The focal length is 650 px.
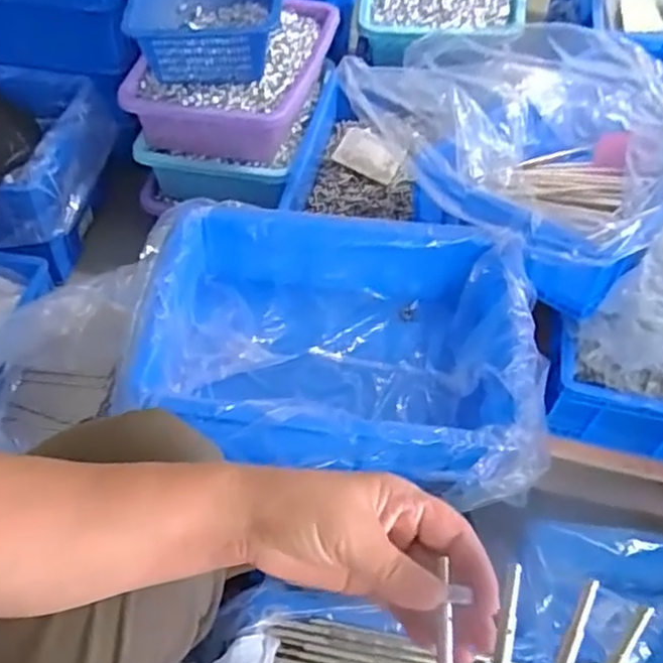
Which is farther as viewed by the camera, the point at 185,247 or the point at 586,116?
the point at 586,116

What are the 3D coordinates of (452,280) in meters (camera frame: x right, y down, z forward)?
(0.148, -0.054, 0.882)

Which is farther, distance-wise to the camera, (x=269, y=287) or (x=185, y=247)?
(x=269, y=287)

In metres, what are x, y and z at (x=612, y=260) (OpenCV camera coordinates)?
(0.311, -0.069, 0.805)

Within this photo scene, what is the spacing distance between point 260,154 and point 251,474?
920 millimetres

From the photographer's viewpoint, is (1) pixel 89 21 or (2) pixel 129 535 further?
(1) pixel 89 21

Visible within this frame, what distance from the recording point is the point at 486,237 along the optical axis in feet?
2.753

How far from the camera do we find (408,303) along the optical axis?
35.97 inches

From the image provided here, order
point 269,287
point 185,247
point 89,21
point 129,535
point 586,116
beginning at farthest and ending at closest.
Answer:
point 89,21
point 586,116
point 269,287
point 185,247
point 129,535

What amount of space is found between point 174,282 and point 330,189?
19.35 inches

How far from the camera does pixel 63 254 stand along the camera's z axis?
1190mm

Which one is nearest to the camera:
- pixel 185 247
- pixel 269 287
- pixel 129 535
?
pixel 129 535

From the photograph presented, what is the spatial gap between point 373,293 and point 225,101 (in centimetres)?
42.5

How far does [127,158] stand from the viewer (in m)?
1.350

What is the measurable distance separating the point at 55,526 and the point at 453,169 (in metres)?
0.778

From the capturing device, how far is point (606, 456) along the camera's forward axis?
2.991 ft

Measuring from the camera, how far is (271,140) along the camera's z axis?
3.799 ft

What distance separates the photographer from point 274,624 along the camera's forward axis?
24.79 inches

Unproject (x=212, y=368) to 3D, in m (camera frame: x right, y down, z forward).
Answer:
(-0.153, 0.051, 0.815)

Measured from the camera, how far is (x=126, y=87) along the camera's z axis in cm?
115.1

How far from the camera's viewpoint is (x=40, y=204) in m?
1.089

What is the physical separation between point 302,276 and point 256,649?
48.8 cm

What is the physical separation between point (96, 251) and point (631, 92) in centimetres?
105.6
